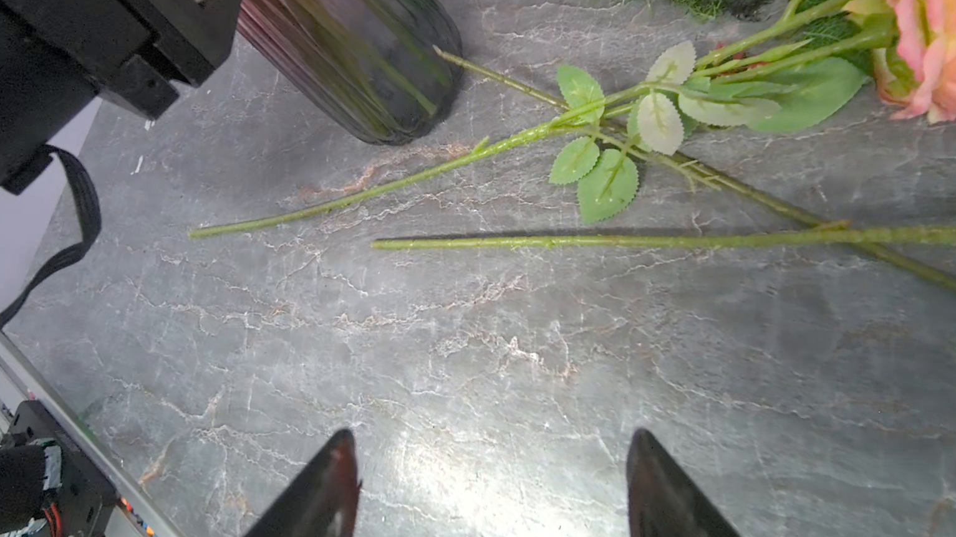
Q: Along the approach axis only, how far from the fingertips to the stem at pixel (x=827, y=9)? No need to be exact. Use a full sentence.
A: In the pointing direction, the distance still to close between the jaws and the stem at pixel (x=827, y=9) is 131 mm.
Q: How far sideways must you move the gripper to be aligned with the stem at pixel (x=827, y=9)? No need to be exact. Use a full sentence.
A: The off-center distance of the stem at pixel (x=827, y=9) from the gripper centerline is 141 mm to the right.
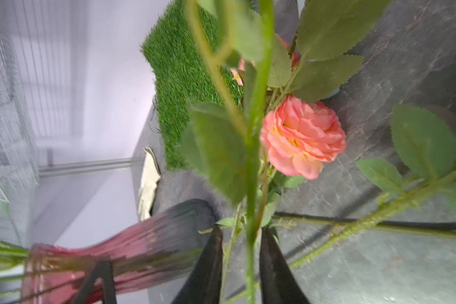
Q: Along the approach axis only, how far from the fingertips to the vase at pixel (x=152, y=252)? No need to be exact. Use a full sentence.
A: In the pointing direction, the distance still to close between the jaws and the vase is 97 mm.
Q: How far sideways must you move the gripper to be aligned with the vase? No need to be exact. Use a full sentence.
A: The off-center distance of the vase from the gripper centerline is 117 mm to the left.
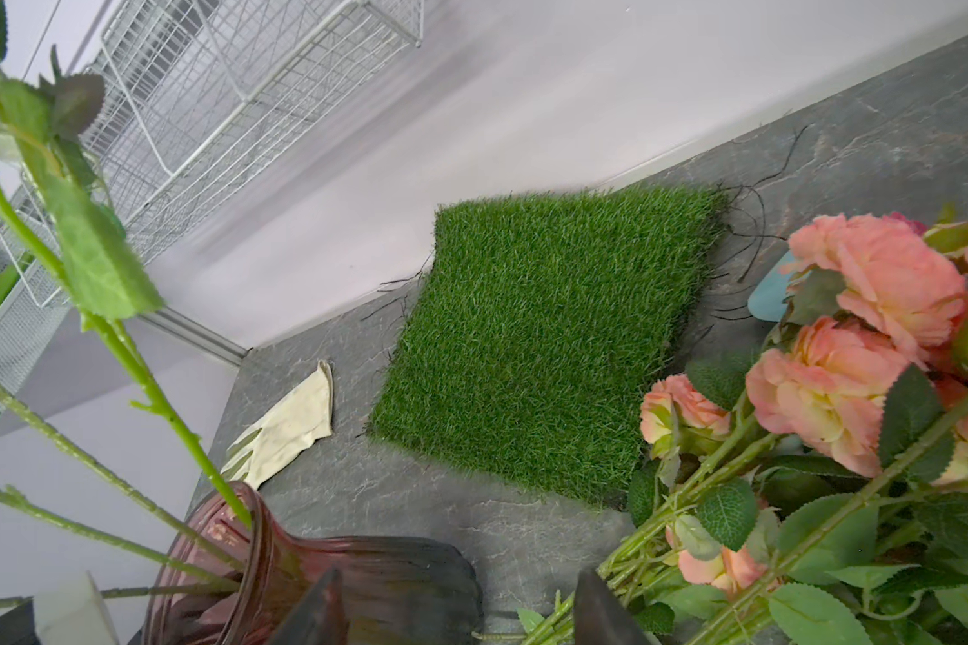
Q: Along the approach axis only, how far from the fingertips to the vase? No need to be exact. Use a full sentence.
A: In the pointing direction, the distance still to close between the jaws and the vase is 133 mm.
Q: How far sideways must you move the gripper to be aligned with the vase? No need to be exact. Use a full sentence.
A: The off-center distance of the vase from the gripper centerline is 28 mm to the left.
